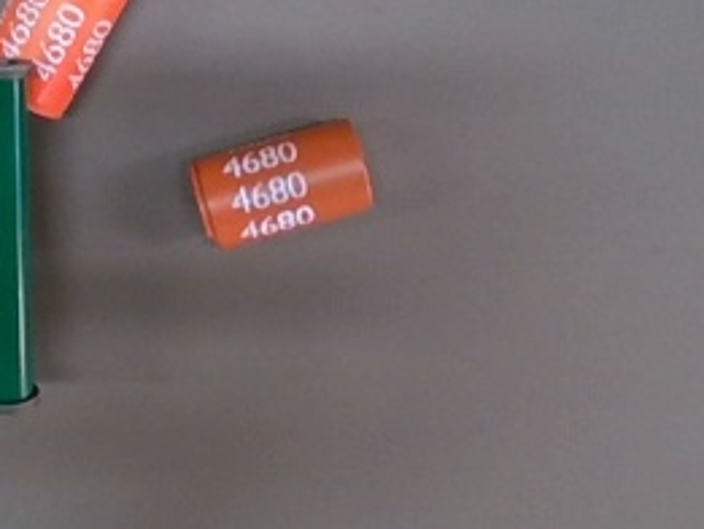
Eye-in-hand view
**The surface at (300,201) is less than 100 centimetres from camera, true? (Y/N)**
Y

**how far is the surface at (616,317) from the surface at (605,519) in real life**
0.129 metres

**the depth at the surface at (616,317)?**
0.580 metres

